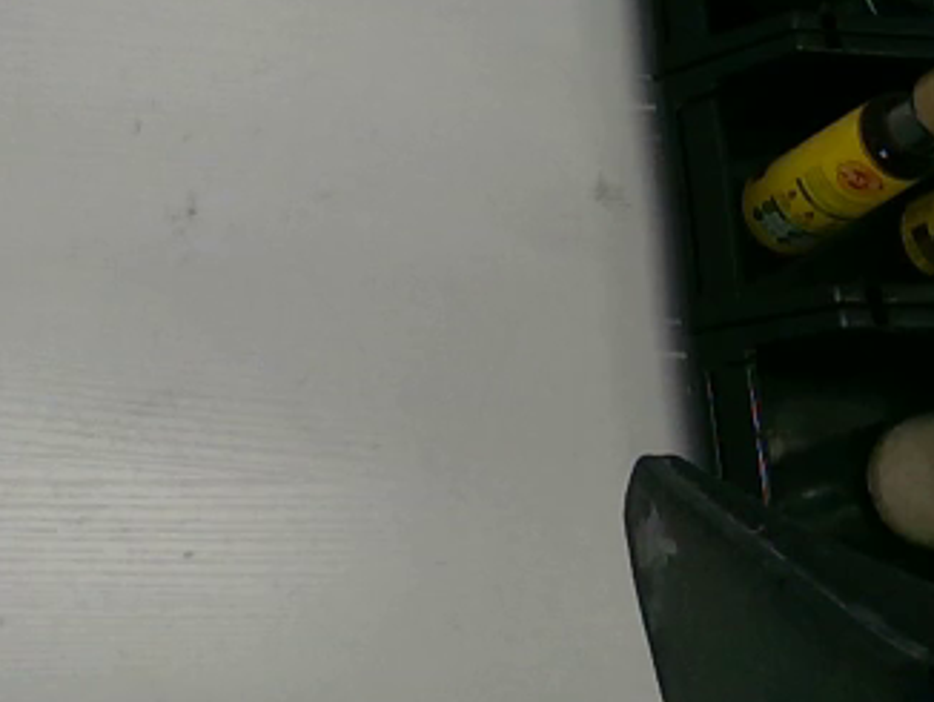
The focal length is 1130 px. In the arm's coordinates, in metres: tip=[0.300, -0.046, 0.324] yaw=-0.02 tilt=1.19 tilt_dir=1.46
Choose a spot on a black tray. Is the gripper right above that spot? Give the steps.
Black tray: pixel (803, 391)
Spot straight below the gripper: (167, 609)
Error right in the picture ≈ 0.281 m
Error up in the picture ≈ 0.101 m
Picture right, in the arm's axes = (cos(yaw), sin(yaw)) = (cos(-0.02), sin(-0.02)) = (1.000, -0.020)
Picture up, in the arm's axes = (-sin(yaw), cos(yaw)) = (0.020, 1.000)
Move = error right * picture right + error up * picture up = 0.281 * (1.000, -0.020) + 0.101 * (0.020, 1.000) = (0.283, 0.095) m
Goal = tip + move = (0.300, -0.046) + (0.283, 0.095) = (0.583, 0.049) m
Length of the move = sqrt(0.283^2 + 0.095^2) = 0.299 m
Lined up (within 0.02 m)? 0.299 >= 0.02, so no
